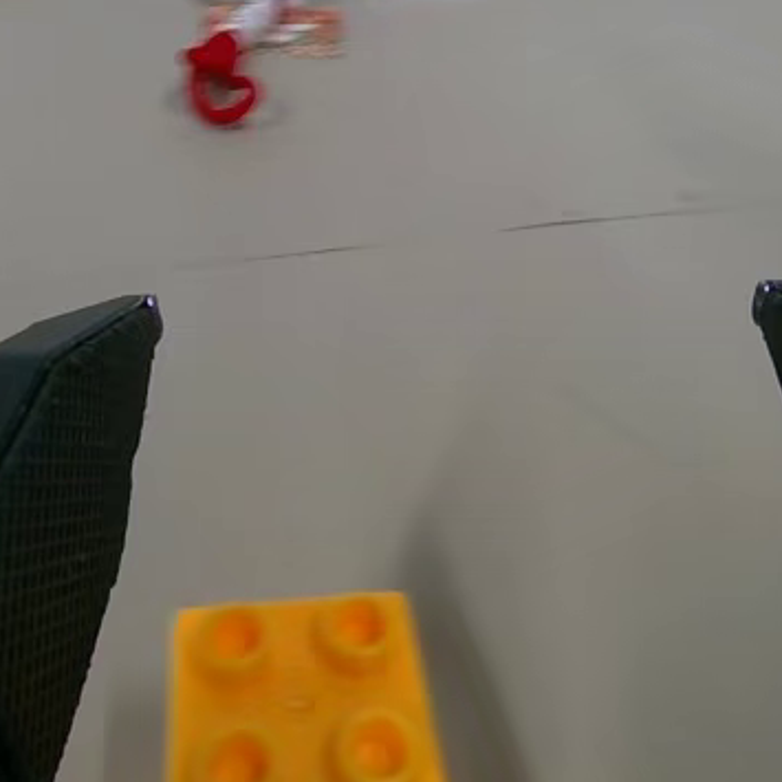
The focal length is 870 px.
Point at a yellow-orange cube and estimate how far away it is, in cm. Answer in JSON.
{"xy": [309, 699], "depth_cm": 11.5}
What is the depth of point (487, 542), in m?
0.176
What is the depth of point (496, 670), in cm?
15.2
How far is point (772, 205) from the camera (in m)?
0.319
